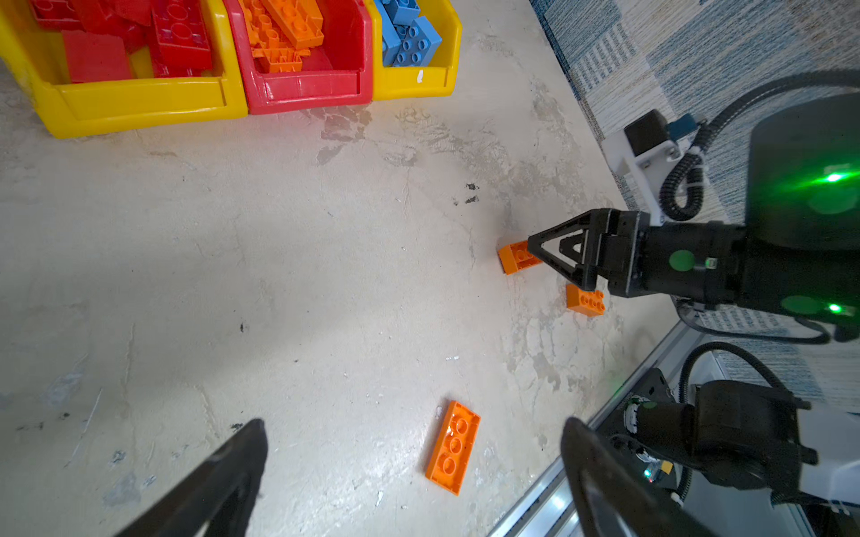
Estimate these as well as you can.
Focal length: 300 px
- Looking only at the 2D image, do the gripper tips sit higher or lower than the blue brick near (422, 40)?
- In the 2D image, the gripper tips appear lower than the blue brick near (422, 40).
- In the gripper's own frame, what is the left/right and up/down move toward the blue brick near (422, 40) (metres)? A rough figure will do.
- Aligning the claw with the blue brick near (422, 40) in the gripper's frame takes 0.01 m right and 0.14 m up.
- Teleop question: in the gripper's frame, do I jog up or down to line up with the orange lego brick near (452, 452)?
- In the gripper frame, the vertical direction toward the orange lego brick near (452, 452) is down.
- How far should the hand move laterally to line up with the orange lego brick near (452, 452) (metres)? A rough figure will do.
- Measured left/right from the fingertips, the orange lego brick near (452, 452) sits 0.03 m right.
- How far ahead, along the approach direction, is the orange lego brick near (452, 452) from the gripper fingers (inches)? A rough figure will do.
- In the gripper's forward direction, the gap from the tips to the orange lego brick near (452, 452) measures 4 in.
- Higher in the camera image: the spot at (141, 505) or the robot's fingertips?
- The robot's fingertips are higher in the camera image.
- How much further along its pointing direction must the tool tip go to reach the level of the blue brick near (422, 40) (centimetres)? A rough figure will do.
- In the gripper's forward direction, the gap from the tips to the blue brick near (422, 40) measures 32 cm.
